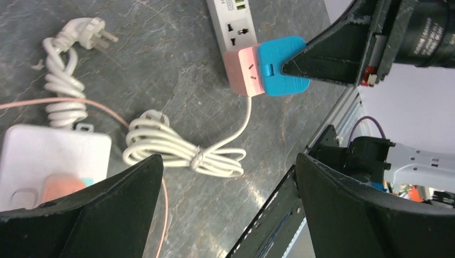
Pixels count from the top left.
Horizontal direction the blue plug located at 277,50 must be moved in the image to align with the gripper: left.
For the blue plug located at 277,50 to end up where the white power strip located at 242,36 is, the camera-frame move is 3.7 cm left, 4.4 cm up and 6.8 cm forward.
